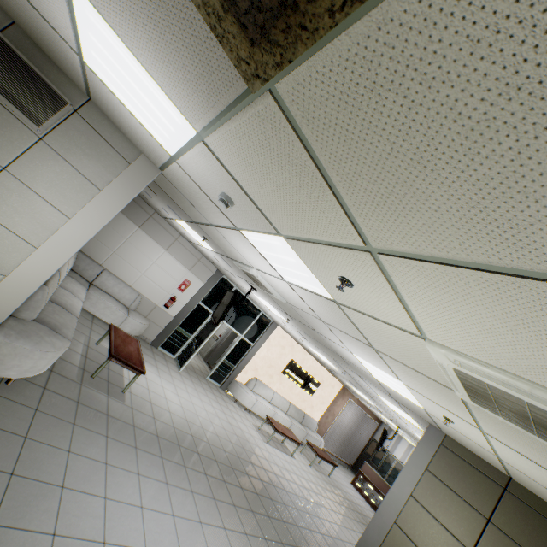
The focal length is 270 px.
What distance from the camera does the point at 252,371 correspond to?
11.2m

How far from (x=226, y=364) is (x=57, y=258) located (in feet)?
27.1

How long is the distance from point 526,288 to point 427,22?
975 mm

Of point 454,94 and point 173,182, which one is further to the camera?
point 173,182

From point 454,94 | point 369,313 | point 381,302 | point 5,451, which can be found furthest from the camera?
point 5,451

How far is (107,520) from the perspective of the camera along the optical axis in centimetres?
291

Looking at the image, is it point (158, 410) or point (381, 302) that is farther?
point (158, 410)

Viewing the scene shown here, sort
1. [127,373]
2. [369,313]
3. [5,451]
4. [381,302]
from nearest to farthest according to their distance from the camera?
[381,302]
[369,313]
[5,451]
[127,373]

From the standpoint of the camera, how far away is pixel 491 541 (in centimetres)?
380

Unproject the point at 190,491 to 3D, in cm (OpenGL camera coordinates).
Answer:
(-129, -339, -425)

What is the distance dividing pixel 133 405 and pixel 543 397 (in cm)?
580

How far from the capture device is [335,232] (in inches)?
67.6

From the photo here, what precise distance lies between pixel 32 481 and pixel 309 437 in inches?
461

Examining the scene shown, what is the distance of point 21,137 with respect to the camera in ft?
9.61

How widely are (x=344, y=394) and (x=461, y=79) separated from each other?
15689 mm

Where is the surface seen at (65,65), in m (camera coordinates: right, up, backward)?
(-2.08, 2.08, -2.74)

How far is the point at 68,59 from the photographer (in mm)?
2521

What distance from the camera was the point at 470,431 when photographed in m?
3.46

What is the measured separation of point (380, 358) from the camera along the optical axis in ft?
11.9

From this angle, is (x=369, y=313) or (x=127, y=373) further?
(x=127, y=373)

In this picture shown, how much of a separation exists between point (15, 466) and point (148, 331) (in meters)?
6.32

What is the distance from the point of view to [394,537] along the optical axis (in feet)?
14.5

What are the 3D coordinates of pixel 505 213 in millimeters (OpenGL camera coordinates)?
(732, 190, -863)
